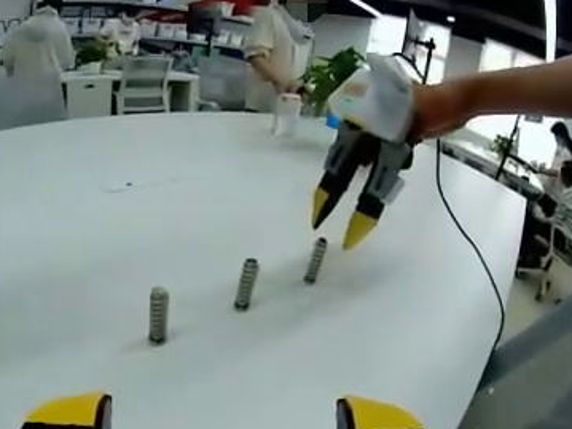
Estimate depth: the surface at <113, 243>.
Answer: Roughly 38.1 centimetres.
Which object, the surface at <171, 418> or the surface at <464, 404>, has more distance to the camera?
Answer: The surface at <464, 404>.
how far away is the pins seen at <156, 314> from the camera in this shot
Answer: Roughly 24.9 centimetres.
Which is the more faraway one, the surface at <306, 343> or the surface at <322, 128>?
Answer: The surface at <322, 128>.
